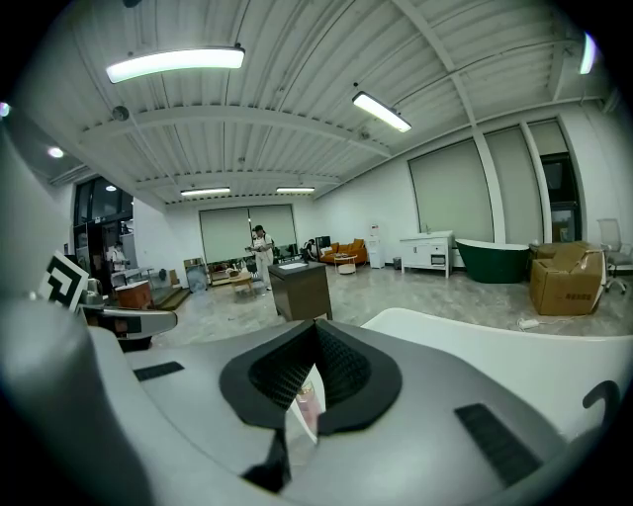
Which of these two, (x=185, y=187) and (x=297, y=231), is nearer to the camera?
(x=185, y=187)

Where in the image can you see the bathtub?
(495, 336)

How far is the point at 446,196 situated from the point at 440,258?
51.35 inches

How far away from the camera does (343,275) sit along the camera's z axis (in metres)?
3.644

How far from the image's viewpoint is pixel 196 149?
70.54 inches

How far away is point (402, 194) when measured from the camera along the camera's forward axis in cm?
314.7

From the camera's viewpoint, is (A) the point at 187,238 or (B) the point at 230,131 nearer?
(B) the point at 230,131

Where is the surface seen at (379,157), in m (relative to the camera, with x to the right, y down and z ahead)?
(1.475, -2.280, 3.141)

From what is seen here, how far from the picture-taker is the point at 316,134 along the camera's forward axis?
2253 millimetres

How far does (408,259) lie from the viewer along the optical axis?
2809mm

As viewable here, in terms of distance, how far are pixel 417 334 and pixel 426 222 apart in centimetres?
309.2

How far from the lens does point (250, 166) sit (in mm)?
2909

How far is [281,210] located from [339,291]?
399.2 centimetres

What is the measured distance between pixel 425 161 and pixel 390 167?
885mm

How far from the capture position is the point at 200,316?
6.761 feet

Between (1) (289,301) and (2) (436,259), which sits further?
(2) (436,259)

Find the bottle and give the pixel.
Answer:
[305, 402]

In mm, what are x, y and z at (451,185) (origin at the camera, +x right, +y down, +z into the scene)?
(2629, -1309, 2235)

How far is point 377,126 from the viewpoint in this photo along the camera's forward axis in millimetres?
2066
